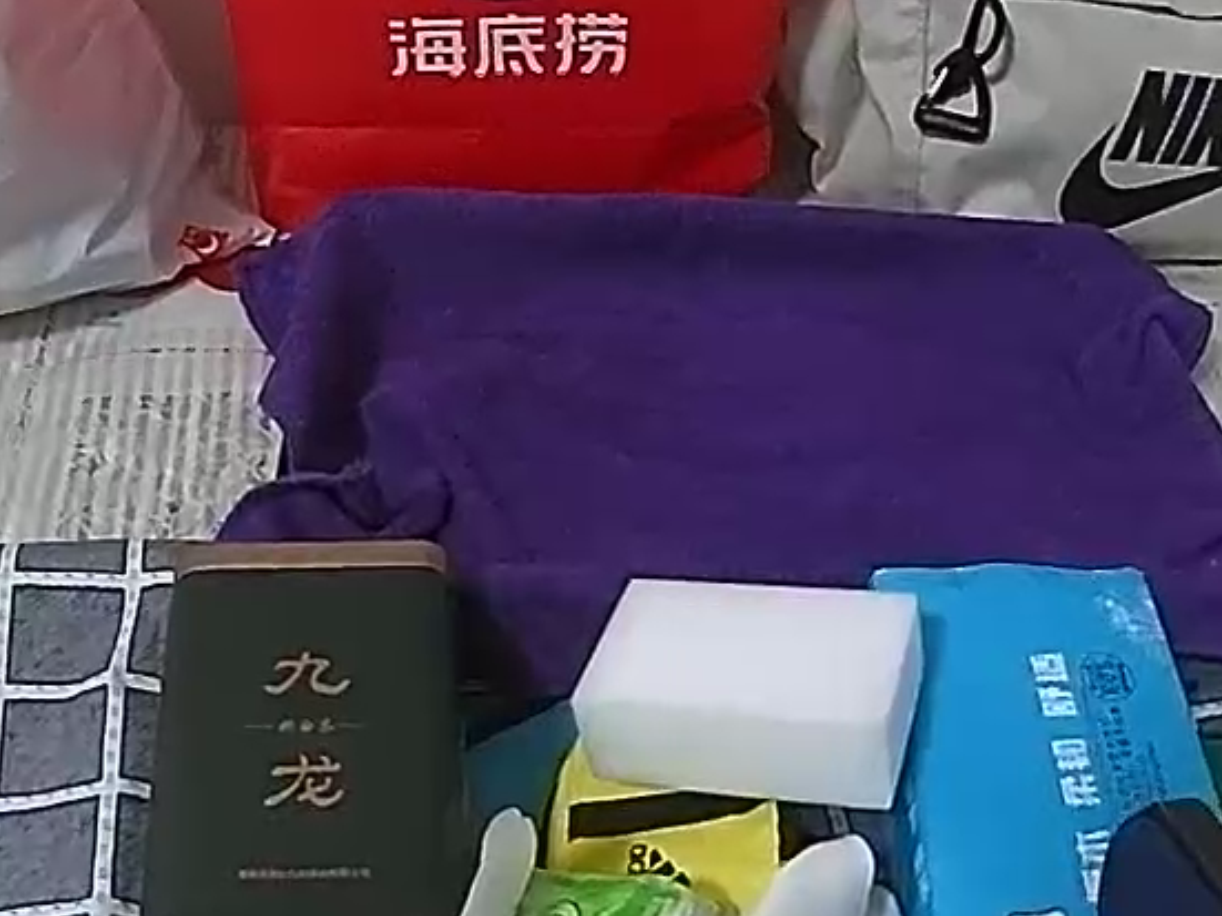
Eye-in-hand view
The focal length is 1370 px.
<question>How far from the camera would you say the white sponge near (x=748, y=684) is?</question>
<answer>The white sponge near (x=748, y=684) sits about 0.327 m away.</answer>
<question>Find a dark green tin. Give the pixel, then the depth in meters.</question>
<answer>(x=300, y=768), 0.324 m</answer>
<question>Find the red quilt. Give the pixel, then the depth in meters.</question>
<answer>I don't see the red quilt anywhere in the frame.</answer>
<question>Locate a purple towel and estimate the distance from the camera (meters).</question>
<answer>(x=759, y=391), 0.517 m</answer>
